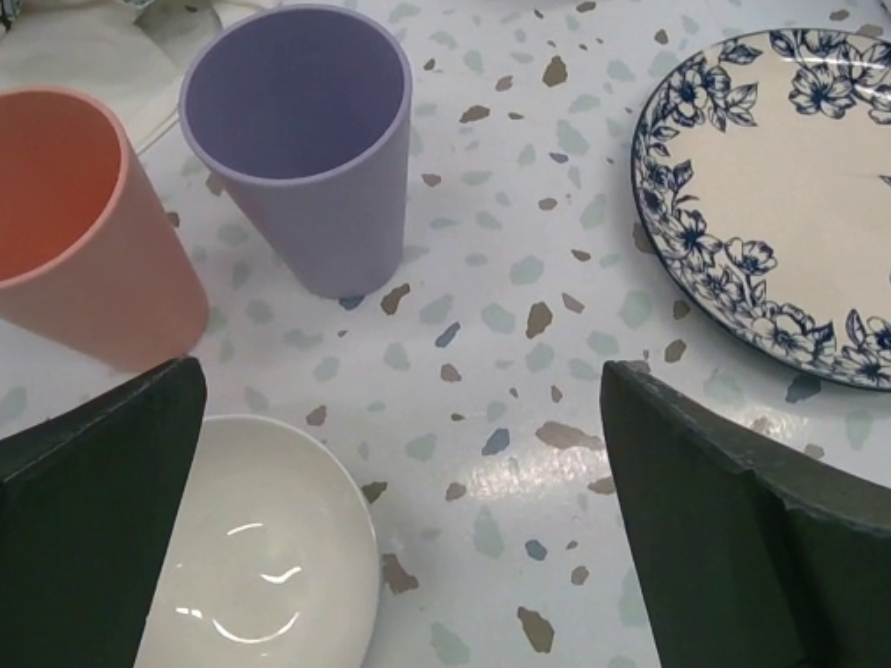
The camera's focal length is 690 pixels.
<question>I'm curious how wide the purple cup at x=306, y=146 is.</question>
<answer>8.2 cm</answer>
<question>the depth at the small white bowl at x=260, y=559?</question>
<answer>29.6 cm</answer>
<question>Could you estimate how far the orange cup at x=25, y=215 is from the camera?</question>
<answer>29.3 cm</answer>
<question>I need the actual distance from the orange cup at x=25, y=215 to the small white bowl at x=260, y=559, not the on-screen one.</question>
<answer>18.1 cm</answer>
